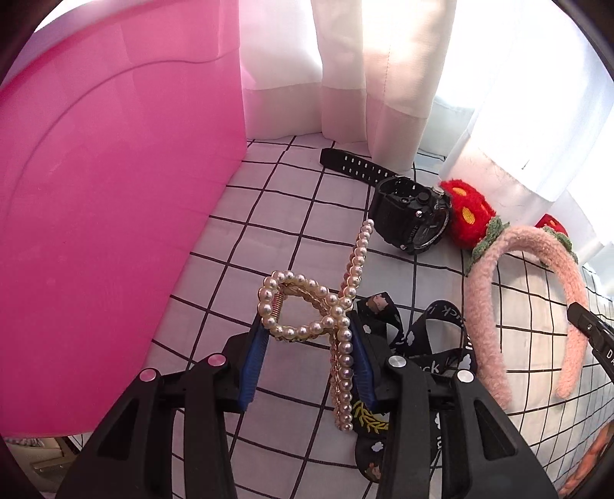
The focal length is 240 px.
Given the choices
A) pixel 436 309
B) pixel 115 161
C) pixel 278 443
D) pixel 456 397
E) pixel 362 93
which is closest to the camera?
pixel 456 397

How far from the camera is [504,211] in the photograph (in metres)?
0.147

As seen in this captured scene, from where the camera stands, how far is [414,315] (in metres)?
0.153

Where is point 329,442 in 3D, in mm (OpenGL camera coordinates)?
(14, -117, -114)

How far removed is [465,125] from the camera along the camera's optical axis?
7.64 inches

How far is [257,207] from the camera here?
200 millimetres

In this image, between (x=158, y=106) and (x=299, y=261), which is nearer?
(x=158, y=106)

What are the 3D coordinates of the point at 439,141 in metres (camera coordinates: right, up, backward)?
(0.159, 0.138, -0.228)

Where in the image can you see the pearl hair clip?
(307,307)

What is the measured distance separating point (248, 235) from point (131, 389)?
0.480 feet

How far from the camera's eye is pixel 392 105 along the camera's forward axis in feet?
0.531

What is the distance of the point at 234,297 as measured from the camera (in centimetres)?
16.2

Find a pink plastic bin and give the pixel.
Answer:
(96,230)

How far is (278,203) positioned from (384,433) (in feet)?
0.641

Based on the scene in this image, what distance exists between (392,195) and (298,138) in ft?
0.513

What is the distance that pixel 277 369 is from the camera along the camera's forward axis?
13.8cm

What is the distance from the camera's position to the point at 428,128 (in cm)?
21.9

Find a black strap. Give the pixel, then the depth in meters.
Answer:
(441, 338), 0.144 meters

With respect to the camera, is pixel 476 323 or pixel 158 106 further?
pixel 476 323

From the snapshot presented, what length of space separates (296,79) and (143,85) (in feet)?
0.567
